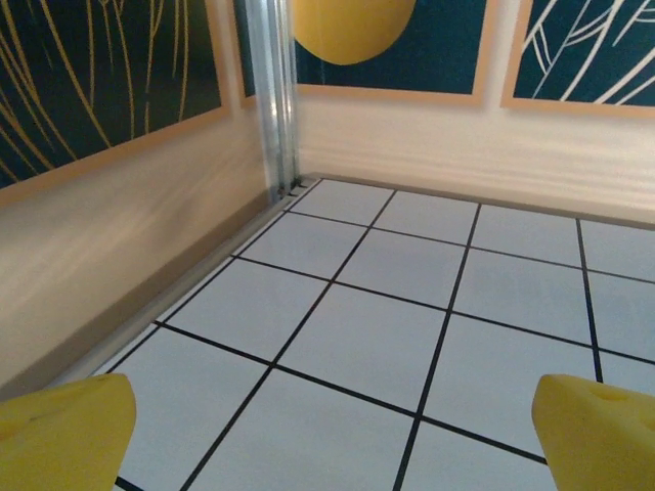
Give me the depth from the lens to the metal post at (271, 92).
502 millimetres

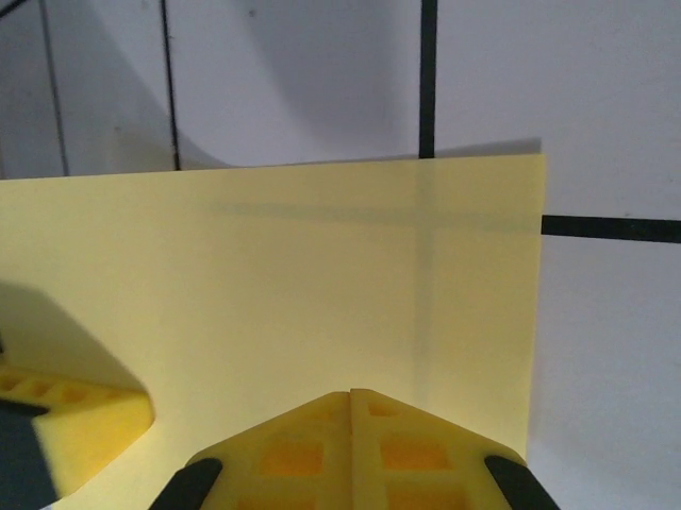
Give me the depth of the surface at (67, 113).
201 millimetres

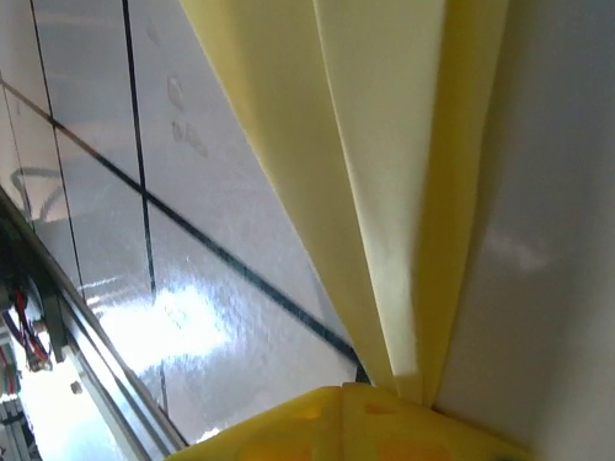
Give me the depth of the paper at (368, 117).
75 millimetres

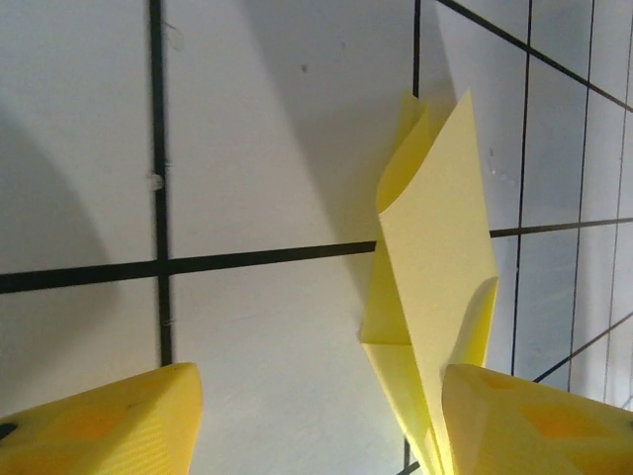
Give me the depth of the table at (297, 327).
125 millimetres

